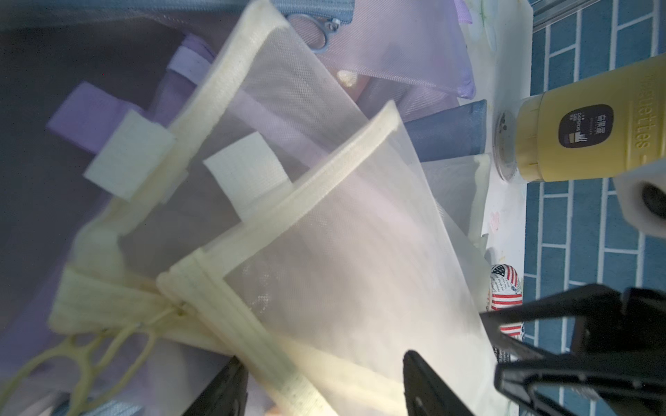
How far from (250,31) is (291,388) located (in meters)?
0.131

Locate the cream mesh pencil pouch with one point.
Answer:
(324, 252)

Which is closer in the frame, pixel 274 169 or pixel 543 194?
pixel 274 169

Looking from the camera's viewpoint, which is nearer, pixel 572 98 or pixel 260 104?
pixel 260 104

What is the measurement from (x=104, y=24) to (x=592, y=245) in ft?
2.166

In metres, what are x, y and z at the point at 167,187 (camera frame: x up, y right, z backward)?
(0.011, -0.061, -0.089)

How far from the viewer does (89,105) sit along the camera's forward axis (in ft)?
0.280

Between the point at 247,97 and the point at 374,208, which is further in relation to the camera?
the point at 374,208

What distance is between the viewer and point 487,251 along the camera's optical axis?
1.085 feet

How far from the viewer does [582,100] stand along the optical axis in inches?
10.31

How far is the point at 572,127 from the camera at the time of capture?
26.6 cm

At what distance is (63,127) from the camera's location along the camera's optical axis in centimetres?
8.2

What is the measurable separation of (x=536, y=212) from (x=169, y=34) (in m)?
0.624

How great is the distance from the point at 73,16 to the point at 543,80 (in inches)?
25.80

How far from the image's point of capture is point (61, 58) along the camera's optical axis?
0.082m

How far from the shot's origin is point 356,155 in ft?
0.398

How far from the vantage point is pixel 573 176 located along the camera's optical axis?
0.287 metres

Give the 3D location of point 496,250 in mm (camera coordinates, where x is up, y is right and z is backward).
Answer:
(-46, 257, -352)
